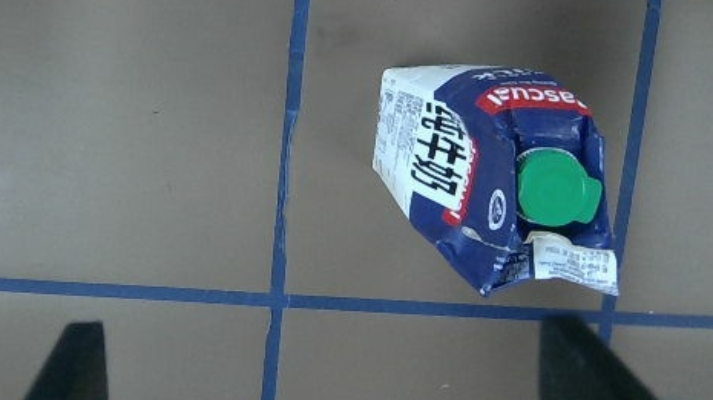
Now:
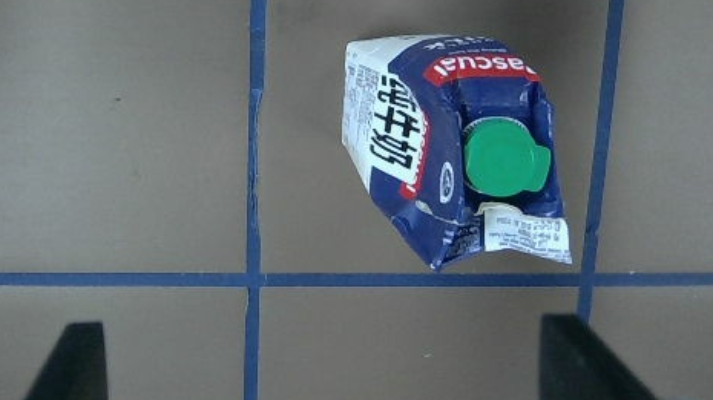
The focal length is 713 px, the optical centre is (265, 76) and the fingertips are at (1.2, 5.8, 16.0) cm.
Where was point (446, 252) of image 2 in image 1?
[496, 278]
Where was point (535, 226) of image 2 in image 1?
[584, 256]
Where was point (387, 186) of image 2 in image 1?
[429, 211]
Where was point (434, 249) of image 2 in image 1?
[484, 274]
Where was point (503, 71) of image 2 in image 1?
[555, 103]
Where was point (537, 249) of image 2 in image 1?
[586, 279]
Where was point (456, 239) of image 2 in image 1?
[505, 266]
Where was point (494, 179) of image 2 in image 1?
[545, 208]
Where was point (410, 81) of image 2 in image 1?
[459, 109]
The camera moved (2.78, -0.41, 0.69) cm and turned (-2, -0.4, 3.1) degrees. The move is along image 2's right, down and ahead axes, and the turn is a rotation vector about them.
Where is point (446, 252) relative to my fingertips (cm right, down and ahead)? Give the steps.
Match in image 1: (496, 278)
Lens distortion: small
Corrected for the turn = (496, 278) rotated by (2, 0.4, -3.1) degrees = (509, 239)
Parallax in x = 509 - 446 = 63 px
Pixels from centre = 509 - 265 = 244 px
Depth = (focal length * move right - pixels from centre * move ahead) / parallax = (713 * 2.78 - 244 * 0.69) / 63 = (1982.14 - 168.36) / 63 = 1813.78 / 63 = 28.8 cm
Right of the camera = (x - centre x) * depth / focal length = (446 - 265) * 28.8 / 713 = 7.3 cm
Down from the camera = (y - centre y) * depth / focal length = (252 - 76) * 28.8 / 713 = 7.1 cm
Offset = (right, down, depth) - fingertips = (7.3, 7.1, 28.8) - (1.2, 5.8, 16.0) = (6.1, 1.3, 12.8) cm
Between the fingers? no
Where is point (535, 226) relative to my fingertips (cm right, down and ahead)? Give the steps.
Match in image 1: (584, 256)
Lens distortion: small
Corrected for the turn = (584, 256) rotated by (2, 0.4, -3.1) degrees = (596, 213)
Parallax in x = 596 - 535 = 61 px
Pixels from centre = 596 - 265 = 331 px
Depth = (focal length * move right - pixels from centre * move ahead) / parallax = (713 * 2.78 - 331 * 0.69) / 61 = (1982.14 - 228.39) / 61 = 1753.75 / 61 = 28.8 cm
Right of the camera = (x - centre x) * depth / focal length = (535 - 265) * 28.8 / 713 = 10.9 cm
Down from the camera = (y - centre y) * depth / focal length = (226 - 76) * 28.8 / 713 = 6.1 cm
Offset = (right, down, depth) - fingertips = (10.9, 6.1, 28.8) - (1.2, 5.8, 16.0) = (9.7, 0.3, 12.8) cm
Between the fingers? no
